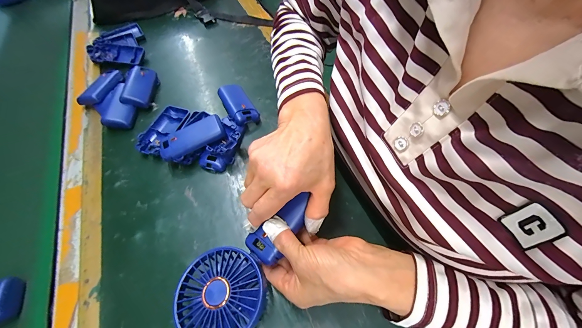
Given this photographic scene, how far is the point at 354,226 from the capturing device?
0.994 ft

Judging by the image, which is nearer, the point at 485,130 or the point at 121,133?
the point at 485,130

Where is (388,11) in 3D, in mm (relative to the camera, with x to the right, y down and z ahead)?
(79, -123, 199)

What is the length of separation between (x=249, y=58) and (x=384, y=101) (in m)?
0.36

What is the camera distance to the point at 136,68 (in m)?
0.46

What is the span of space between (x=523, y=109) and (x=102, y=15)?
2.672 feet

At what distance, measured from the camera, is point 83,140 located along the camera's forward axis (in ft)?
1.30

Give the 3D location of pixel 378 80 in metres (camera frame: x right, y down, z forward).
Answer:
(0.077, -0.074, 0.217)

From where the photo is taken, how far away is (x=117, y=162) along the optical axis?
14.85 inches

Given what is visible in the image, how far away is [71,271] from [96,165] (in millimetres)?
151

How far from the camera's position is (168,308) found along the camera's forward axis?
26.7 cm

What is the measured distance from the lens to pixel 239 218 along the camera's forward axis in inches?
12.49

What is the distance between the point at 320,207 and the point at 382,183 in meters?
0.06

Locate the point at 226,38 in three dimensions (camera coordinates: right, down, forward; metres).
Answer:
(-0.141, -0.275, 0.540)

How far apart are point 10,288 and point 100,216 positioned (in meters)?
0.11

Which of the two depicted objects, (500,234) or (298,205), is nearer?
(500,234)

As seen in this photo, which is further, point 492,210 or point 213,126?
point 213,126

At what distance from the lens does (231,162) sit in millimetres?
364

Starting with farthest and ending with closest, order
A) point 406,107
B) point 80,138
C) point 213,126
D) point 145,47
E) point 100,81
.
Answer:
point 145,47 > point 100,81 > point 80,138 > point 213,126 > point 406,107

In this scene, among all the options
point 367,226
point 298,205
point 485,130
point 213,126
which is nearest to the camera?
point 485,130

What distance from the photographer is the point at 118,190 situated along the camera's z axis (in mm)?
346

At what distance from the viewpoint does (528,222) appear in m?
0.15

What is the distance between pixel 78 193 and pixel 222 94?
25.5 cm
